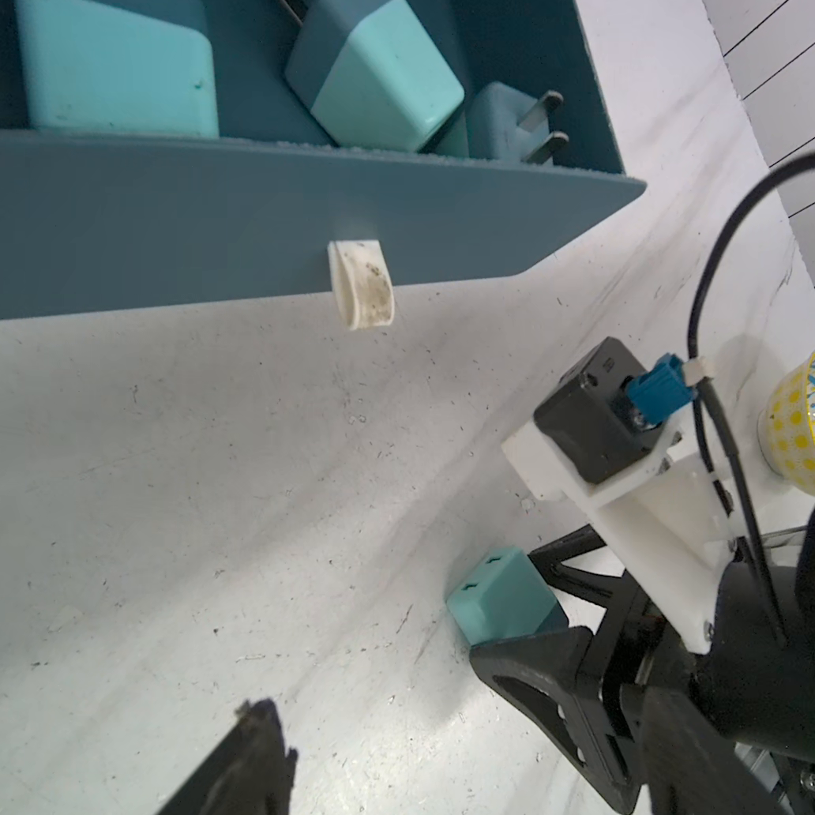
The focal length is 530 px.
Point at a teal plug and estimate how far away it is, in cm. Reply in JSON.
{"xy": [369, 73], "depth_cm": 21.2}
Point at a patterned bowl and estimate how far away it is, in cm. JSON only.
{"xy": [805, 445], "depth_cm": 38.6}
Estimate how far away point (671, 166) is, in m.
0.46
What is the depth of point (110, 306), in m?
0.19
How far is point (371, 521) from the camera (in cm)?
24.2
